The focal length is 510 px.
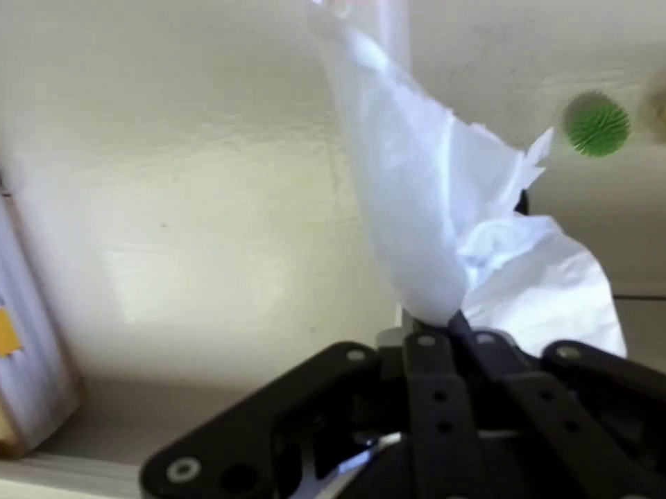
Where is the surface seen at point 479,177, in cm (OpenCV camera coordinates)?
(4.1, -2.0, 14.2)

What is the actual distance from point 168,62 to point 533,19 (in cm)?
26.8

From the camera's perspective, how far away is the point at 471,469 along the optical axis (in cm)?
7.6

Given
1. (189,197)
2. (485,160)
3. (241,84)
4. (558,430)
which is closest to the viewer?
(558,430)

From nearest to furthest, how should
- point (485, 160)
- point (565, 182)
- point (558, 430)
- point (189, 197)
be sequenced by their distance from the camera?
1. point (558, 430)
2. point (485, 160)
3. point (189, 197)
4. point (565, 182)

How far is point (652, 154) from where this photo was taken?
376 mm

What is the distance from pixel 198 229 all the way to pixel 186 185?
0.074ft

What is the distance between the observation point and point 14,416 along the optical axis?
0.277 meters

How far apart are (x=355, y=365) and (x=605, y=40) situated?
1.126 feet

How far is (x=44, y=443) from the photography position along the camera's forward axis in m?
0.303

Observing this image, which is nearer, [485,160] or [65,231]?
[485,160]

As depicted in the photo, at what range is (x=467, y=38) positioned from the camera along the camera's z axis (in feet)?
1.225

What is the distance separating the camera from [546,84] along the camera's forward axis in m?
0.374

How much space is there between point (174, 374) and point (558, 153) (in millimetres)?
321

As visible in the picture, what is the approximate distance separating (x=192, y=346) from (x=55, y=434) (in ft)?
0.363

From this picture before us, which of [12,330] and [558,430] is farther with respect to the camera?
[12,330]

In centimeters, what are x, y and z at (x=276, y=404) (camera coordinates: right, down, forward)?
(-1.1, 3.1, 10.3)

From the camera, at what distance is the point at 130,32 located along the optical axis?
21.0 centimetres

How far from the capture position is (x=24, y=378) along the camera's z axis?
0.920 feet

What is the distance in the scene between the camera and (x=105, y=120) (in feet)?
0.769

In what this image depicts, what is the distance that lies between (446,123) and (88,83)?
168 millimetres

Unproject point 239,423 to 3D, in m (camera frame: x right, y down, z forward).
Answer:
(-0.018, 0.033, 0.098)

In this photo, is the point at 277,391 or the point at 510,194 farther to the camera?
the point at 510,194
